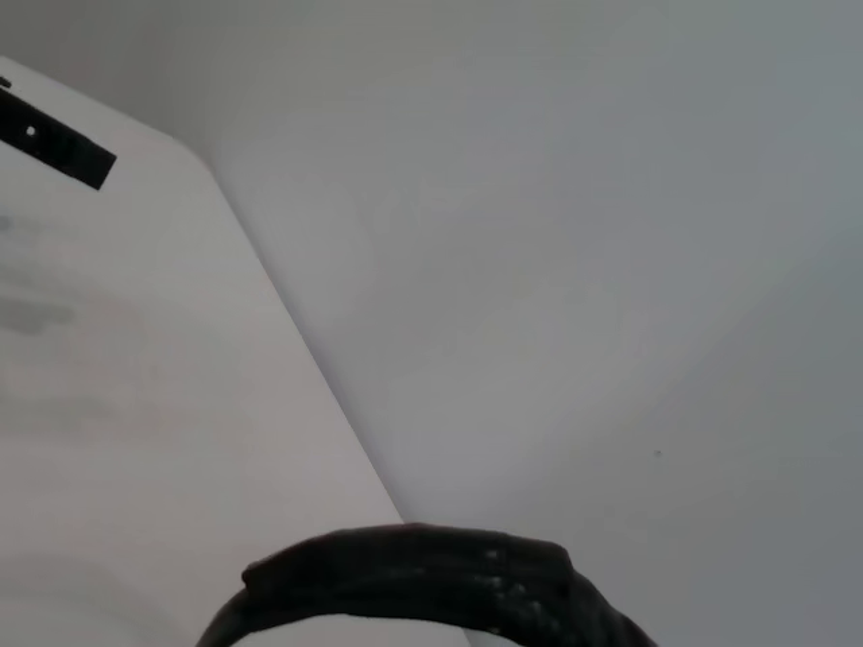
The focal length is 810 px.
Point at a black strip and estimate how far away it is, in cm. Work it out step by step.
Location: (54, 144)
Endpoints: (39, 159), (59, 123)
Span in the image = √((59 - 39)² + (159 - 123)²) = 41 px
Physical span ≈ 1.8 cm
Distance = focal length × physical span / span in the image = 810 × 1.8 / 41 = 35.6 cm
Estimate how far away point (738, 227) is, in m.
0.450
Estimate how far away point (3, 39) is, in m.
0.823
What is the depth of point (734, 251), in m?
0.449
